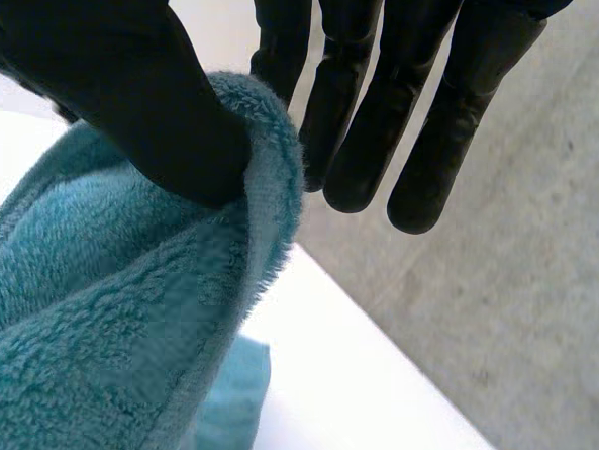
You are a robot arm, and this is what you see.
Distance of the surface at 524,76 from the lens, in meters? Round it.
0.62 m
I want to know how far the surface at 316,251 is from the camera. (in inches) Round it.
33 in
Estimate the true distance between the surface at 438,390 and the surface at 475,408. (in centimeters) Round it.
6 cm
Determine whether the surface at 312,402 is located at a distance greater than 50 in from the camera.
no
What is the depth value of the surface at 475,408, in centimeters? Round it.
64 cm
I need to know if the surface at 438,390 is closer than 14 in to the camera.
no
